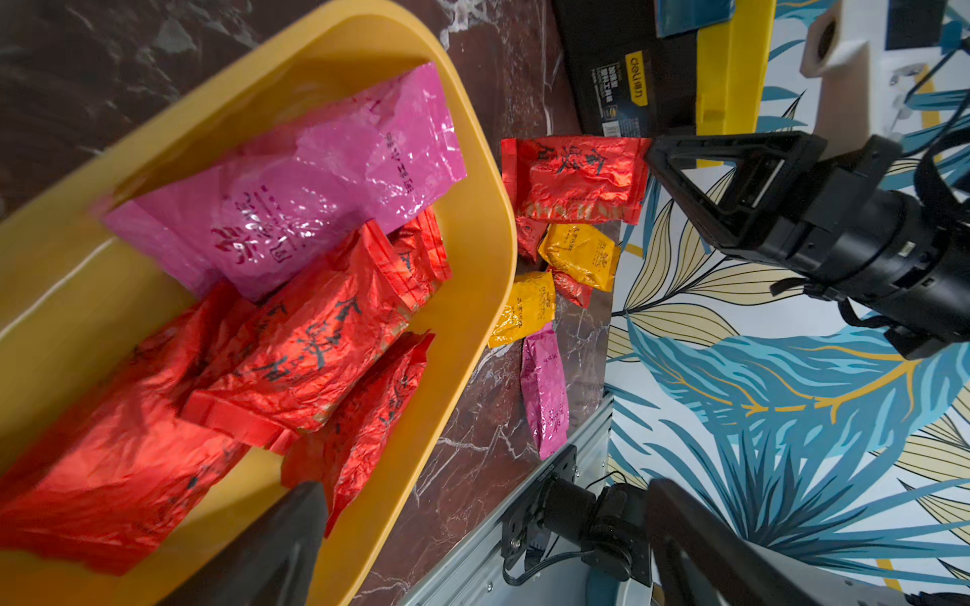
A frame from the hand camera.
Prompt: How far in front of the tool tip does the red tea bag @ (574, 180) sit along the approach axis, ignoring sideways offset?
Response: 0.190 m forward.

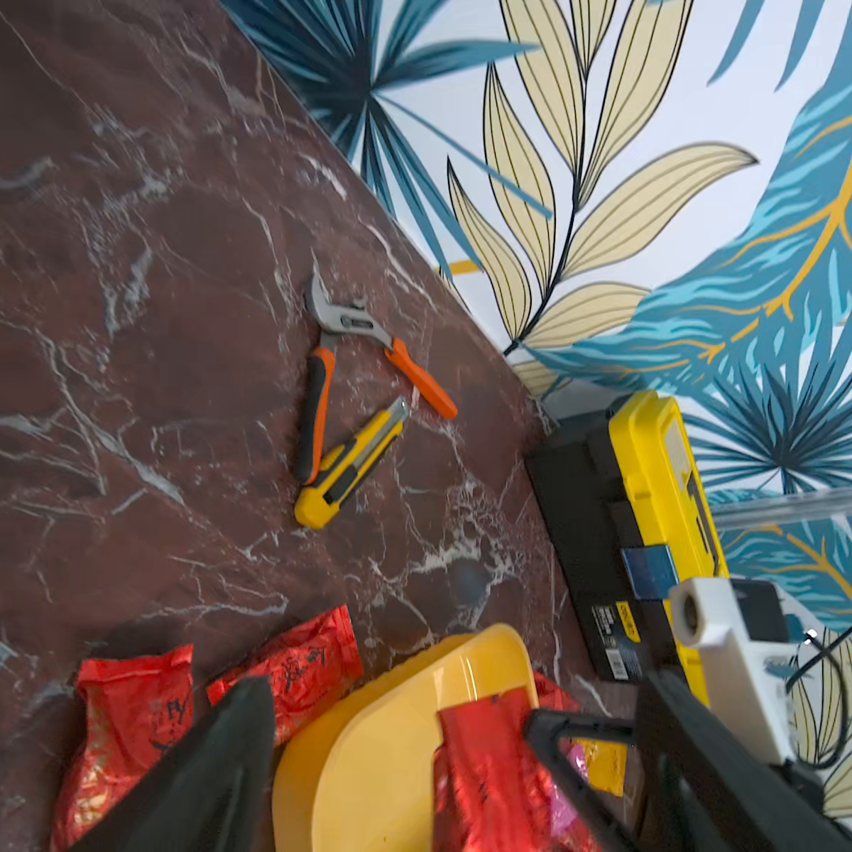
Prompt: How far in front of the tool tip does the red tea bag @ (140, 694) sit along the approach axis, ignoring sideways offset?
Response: 0.099 m forward.

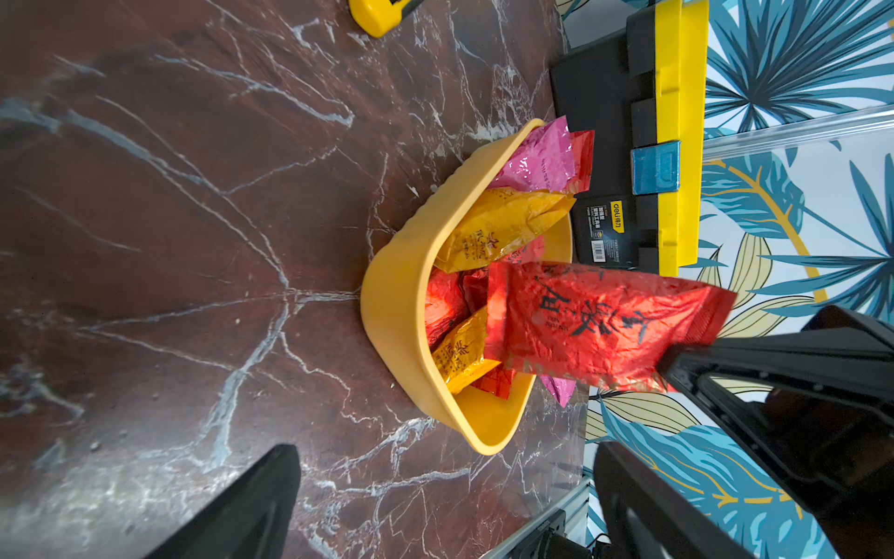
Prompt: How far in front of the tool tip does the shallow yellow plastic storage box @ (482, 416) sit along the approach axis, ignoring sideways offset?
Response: 0.108 m forward.

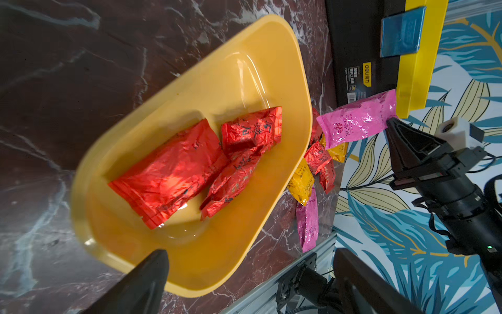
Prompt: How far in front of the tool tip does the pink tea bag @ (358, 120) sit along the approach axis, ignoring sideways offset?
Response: 0.206 m forward.

